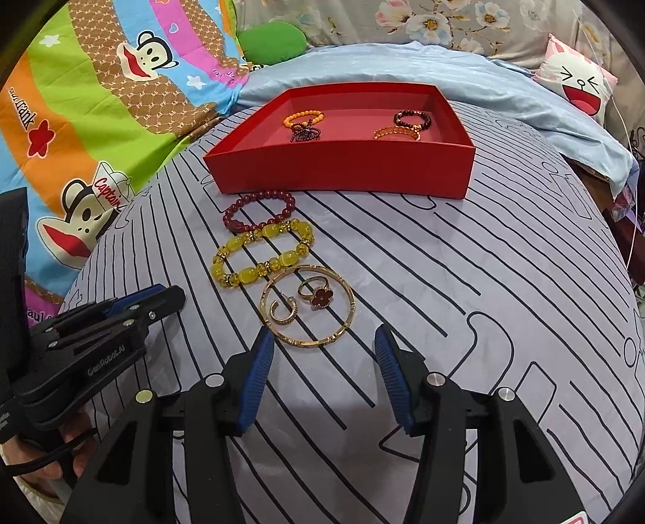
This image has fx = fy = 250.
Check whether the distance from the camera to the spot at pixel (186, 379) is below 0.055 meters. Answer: no
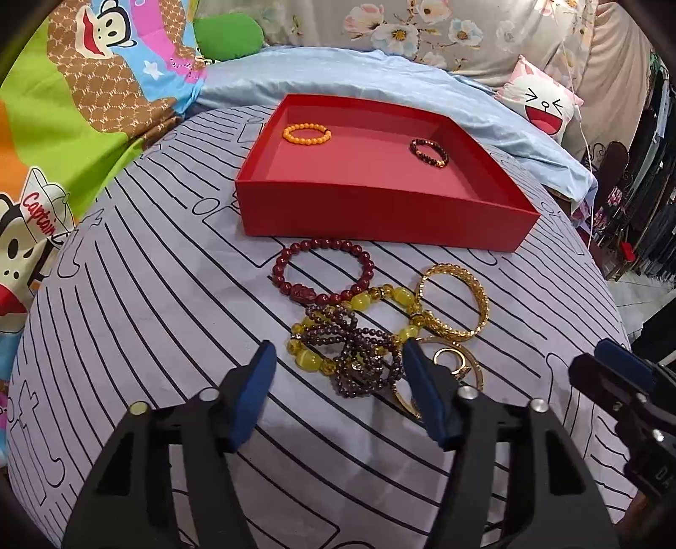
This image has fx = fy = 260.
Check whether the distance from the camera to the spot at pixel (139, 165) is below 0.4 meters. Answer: yes
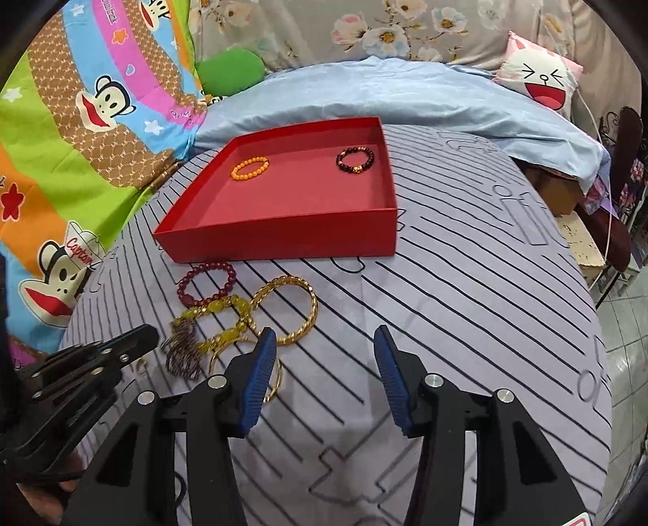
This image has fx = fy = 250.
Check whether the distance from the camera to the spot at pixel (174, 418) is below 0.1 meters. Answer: yes
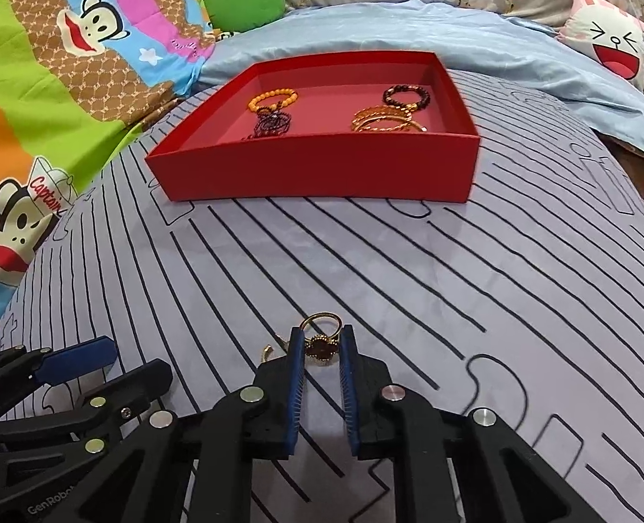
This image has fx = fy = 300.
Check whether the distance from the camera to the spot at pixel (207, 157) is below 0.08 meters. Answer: no
